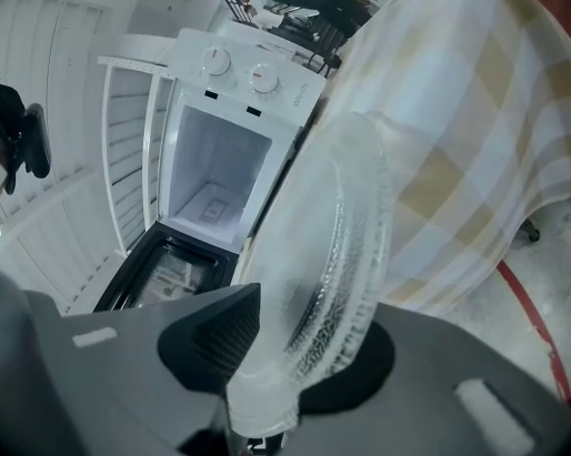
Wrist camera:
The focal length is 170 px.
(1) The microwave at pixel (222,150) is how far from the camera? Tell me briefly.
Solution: Approximately 503 millimetres.
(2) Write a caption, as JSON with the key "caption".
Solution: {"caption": "A gripper holds a clear, textured round dish beside an open white microwave and a checked tablecloth."}
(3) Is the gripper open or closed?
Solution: The gripper is closed on the object it is holding.
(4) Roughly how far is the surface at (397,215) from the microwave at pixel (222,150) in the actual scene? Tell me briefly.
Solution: Around 564 millimetres.
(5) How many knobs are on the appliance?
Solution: There are two knobs on it.
